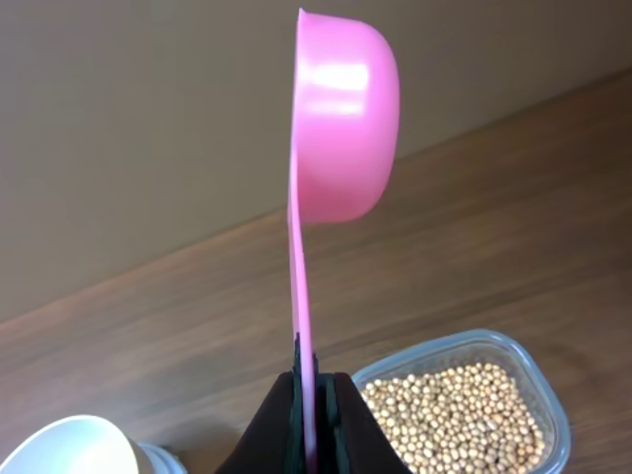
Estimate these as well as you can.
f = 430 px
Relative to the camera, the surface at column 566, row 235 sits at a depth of 45 cm.
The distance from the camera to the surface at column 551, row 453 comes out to 29 cm.
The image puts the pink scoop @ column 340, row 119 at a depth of 11 cm.
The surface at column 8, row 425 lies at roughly 53 cm from the camera.
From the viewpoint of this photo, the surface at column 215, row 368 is 49 cm away.
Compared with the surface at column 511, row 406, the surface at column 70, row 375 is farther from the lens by 20 cm.
